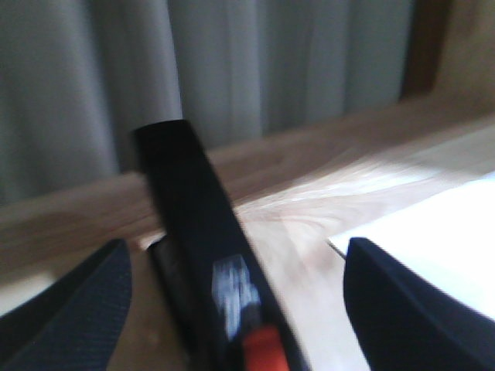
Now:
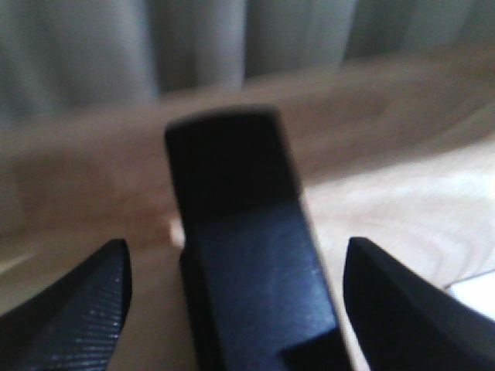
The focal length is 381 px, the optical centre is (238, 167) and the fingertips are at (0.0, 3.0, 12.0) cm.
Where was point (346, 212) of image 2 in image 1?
[260, 216]
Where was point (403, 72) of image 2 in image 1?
[294, 137]
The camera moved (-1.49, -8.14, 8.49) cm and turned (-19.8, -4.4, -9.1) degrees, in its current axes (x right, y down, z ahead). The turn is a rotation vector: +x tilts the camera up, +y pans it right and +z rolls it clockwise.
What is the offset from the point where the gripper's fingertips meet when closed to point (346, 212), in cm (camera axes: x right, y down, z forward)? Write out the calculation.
In image 1: (260, 216)
Lens distortion: small
Without the rotation = (260, 216) rotated by (19.8, 4.4, 9.1) degrees = (293, 88)
Disparity in y = 88 - 212 = -124 px
Pixels from centre = 88 - 167 = -79 px
Depth = (focal length × move down - pixels from centre × move ahead) / disparity = (381 × (-8.14) - (-79) × 8.49) / (-124) = (-3101.34 - (-670.71)) / (-124) = -2430.63 / (-124) = 19.6 cm
Right of the camera = (x - centre x) × depth / focal length = (346 - 238) × 19.6 / 381 = 5.6 cm
Down from the camera = (y - centre y) × depth / focal length = (212 - 167) × 19.6 / 381 = 2.3 cm
Offset = (right, down, depth) - fingertips = (5.6, 2.3, 19.6) - (0.0, 3.0, 12.0) = (5.6, -0.7, 7.6) cm
Between the fingers? no
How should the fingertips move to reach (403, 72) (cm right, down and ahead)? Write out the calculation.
In image 1: (294, 137)
Lens distortion: small
Without the rotation = (294, 137) rotated by (19.8, 4.4, 9.1) degrees = (347, 7)
Disparity in y = 7 - 72 = -65 px
Pixels from centre = 7 - 167 = -160 px
Depth = (focal length × move down - pixels from centre × move ahead) / disparity = (381 × (-8.14) - (-160) × 8.49) / (-65) = (-3101.34 - (-1358.4)) / (-65) = -1742.94 / (-65) = 26.8 cm
Right of the camera = (x - centre x) × depth / focal length = (403 - 238) × 26.8 / 381 = 11.6 cm
Down from the camera = (y - centre y) × depth / focal length = (72 - 167) × 26.8 / 381 = -6.7 cm
Offset = (right, down, depth) - fingertips = (11.6, -6.7, 26.8) - (0.0, 3.0, 12.0) = (11.6, -9.7, 14.8) cm
Between the fingers? no
